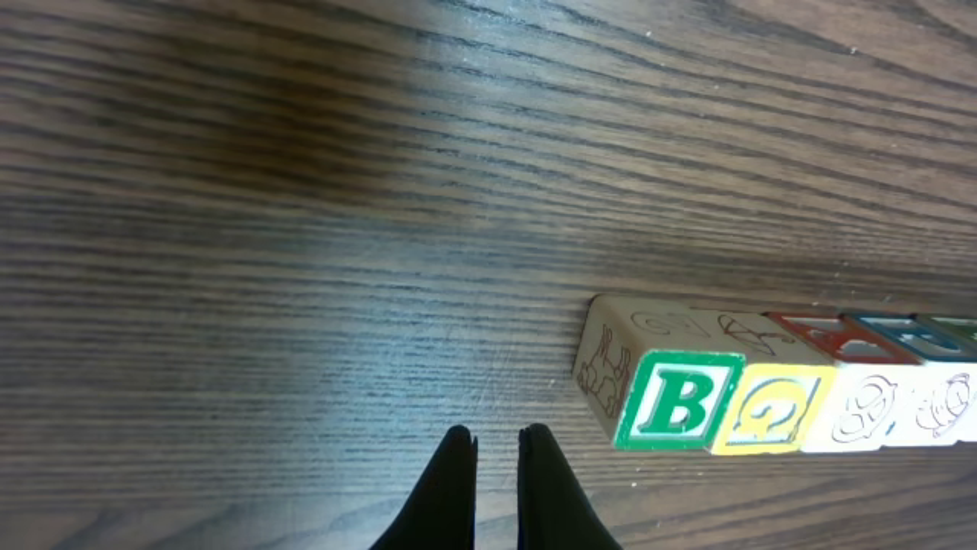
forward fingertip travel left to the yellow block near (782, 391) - 33 mm
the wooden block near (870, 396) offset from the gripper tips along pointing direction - 38 mm
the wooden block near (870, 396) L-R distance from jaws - 107 mm to the right
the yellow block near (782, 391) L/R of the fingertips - Right
